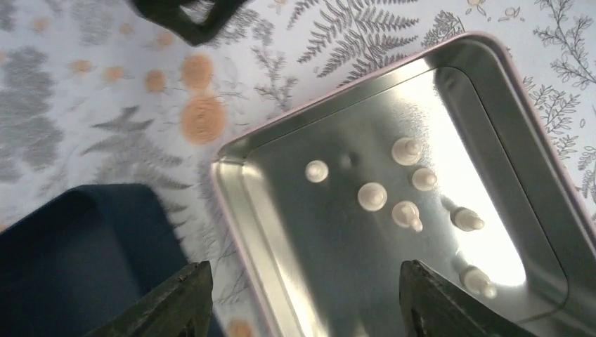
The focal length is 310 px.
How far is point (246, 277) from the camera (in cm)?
24.0
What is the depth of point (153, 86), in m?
0.26
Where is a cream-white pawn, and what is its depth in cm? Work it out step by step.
Pixel: (404, 212)
Edge pixels: (392, 209), (419, 219)
Span in pixels = sqrt((419 - 392)^2 + (219 - 209)^2) = 29 px
True span ≈ 2.0 cm
Depth = focal length * true span / span in pixels = 310 * 2.0 / 29 = 21.4 cm
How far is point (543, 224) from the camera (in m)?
0.20
